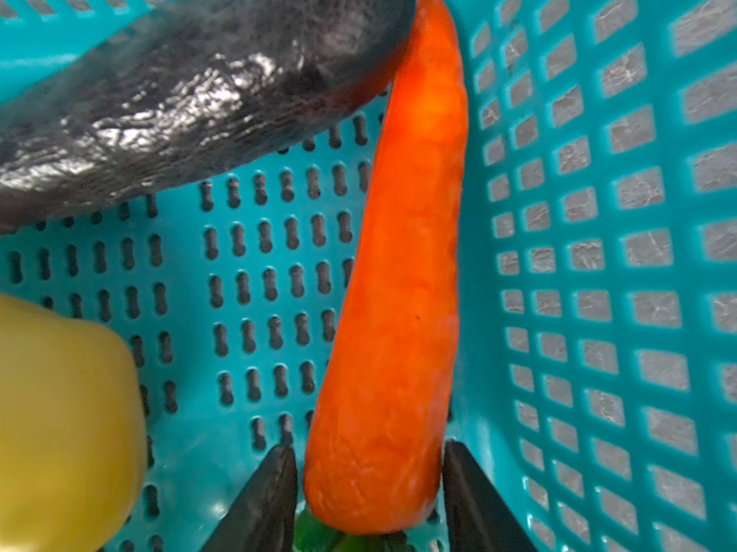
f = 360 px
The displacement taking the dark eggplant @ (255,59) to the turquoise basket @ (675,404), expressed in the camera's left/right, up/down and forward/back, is 83 mm to the right, 69 mm down and 19 mm back.
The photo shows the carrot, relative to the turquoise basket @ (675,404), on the left.
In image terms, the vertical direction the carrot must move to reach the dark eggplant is up.
